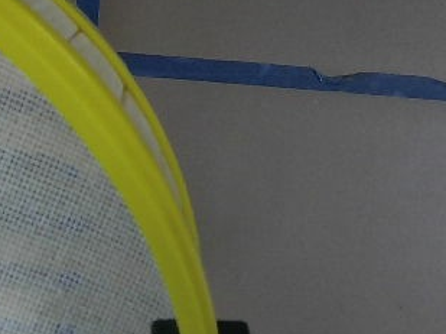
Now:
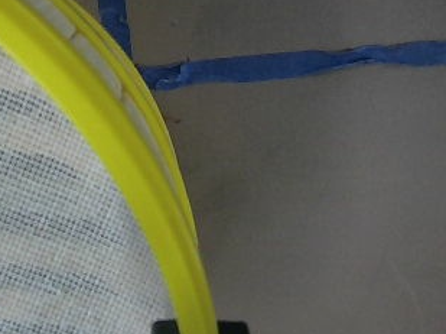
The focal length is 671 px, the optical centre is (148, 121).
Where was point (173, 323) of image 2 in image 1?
moved
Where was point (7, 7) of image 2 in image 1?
moved
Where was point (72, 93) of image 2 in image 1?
moved
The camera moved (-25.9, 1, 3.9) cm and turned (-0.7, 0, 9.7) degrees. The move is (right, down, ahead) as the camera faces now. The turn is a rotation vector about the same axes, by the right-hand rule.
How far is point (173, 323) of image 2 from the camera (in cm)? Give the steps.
Match in image 1: it moved, so can't triangulate
Estimated depth ≈ 15.4 cm
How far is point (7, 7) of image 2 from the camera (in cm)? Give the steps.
Match in image 1: it moved, so can't triangulate
Estimated depth ≈ 11.9 cm
